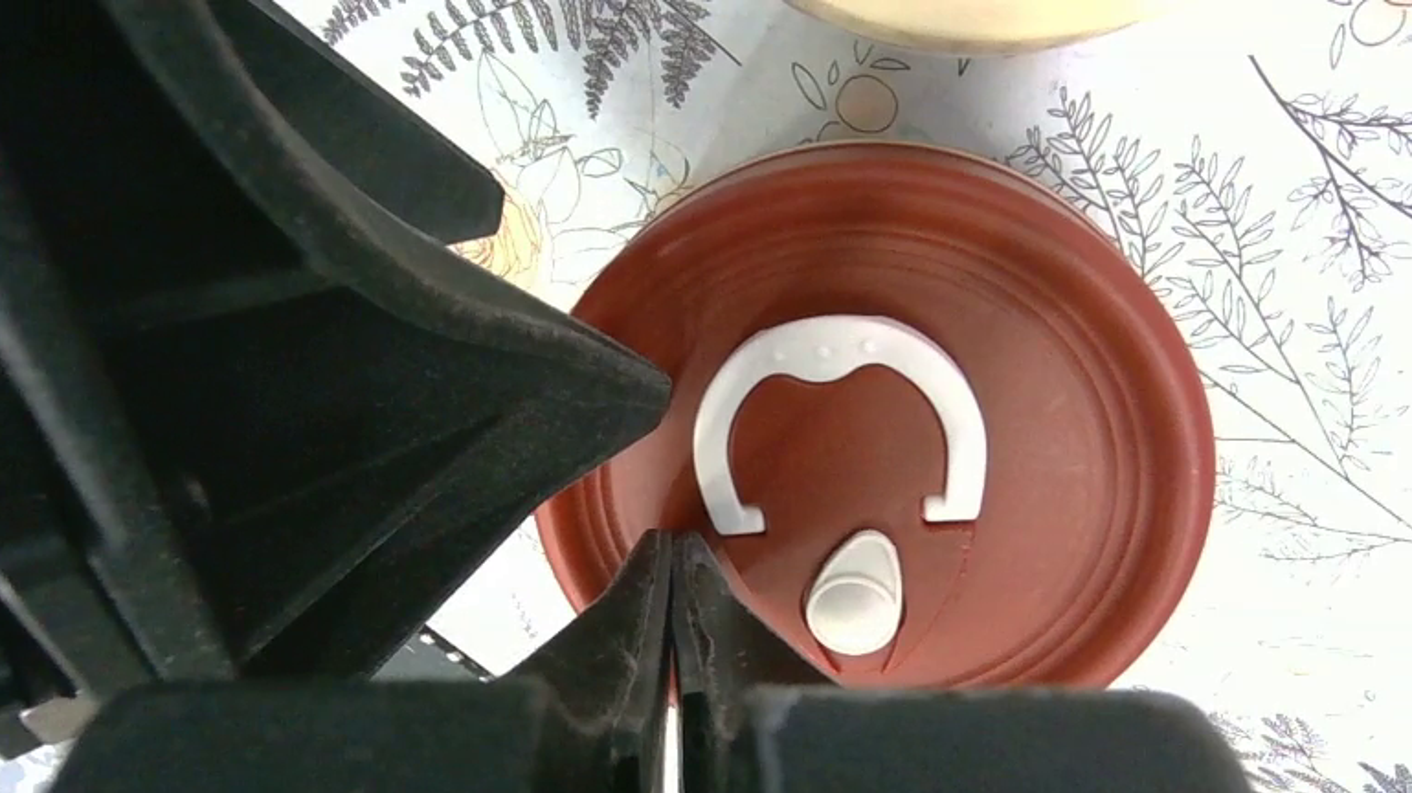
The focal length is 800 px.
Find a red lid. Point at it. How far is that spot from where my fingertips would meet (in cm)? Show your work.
Where the fingertips would meet: pixel (673, 547), depth ≈ 14.9 cm
Red lid: pixel (895, 230), depth ≈ 11.7 cm
Forward = object depth − fingertip depth = 11.7 − 14.9 = -3.2 cm
Right of the fingertips ≈ 3.3 cm
Down from the fingertips ≈ -5.1 cm
Distance = √(forward² + right² + down²) = √((-3.2)² + 3.3² + (-5.1)²) = 6.9 cm
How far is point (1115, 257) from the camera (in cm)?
11.4
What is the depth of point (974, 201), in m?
0.113
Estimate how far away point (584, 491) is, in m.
0.145
